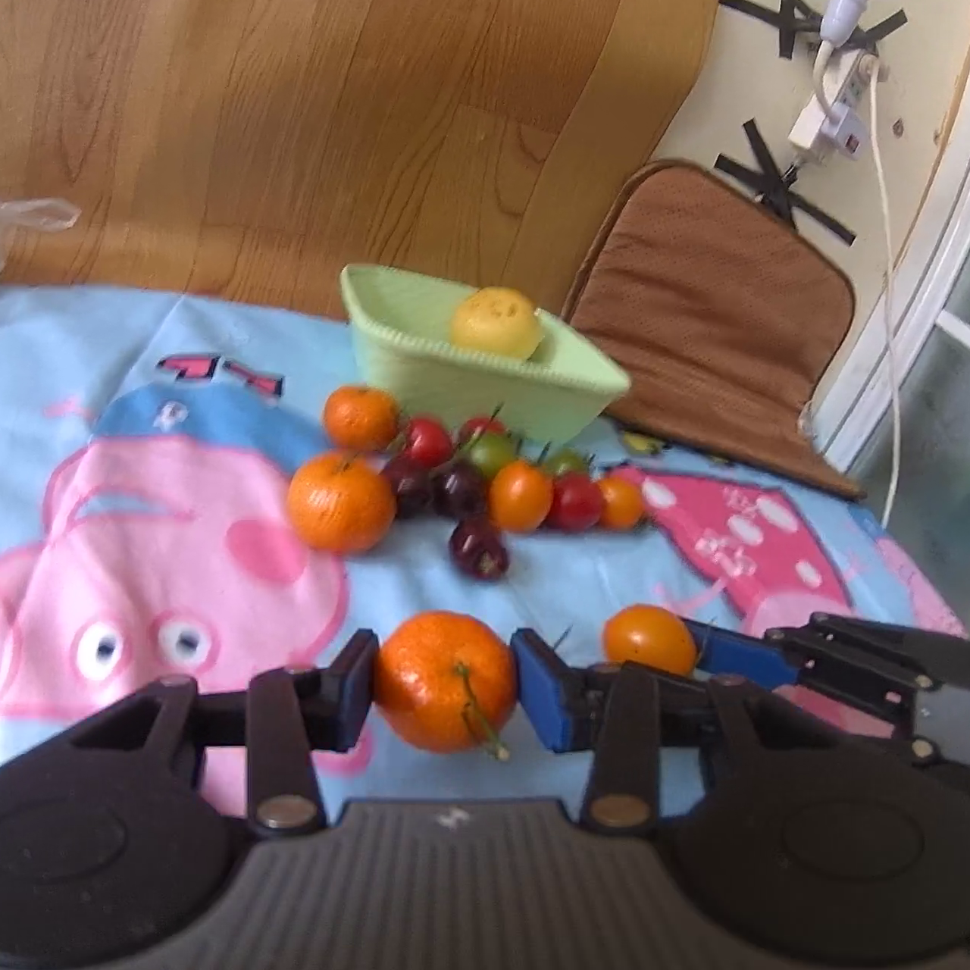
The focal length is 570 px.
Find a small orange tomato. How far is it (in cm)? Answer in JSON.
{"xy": [520, 491], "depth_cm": 24.8}
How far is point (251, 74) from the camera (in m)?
0.310
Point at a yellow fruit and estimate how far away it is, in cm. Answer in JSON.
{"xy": [495, 320], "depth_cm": 37.9}
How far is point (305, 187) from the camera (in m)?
0.390
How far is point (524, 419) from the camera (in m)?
0.320
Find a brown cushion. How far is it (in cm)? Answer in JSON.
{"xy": [723, 317], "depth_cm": 51.3}
